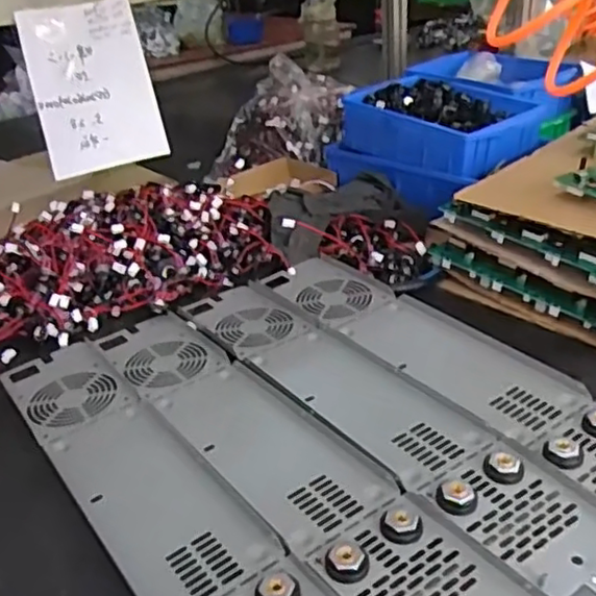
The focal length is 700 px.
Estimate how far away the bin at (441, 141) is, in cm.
101.6
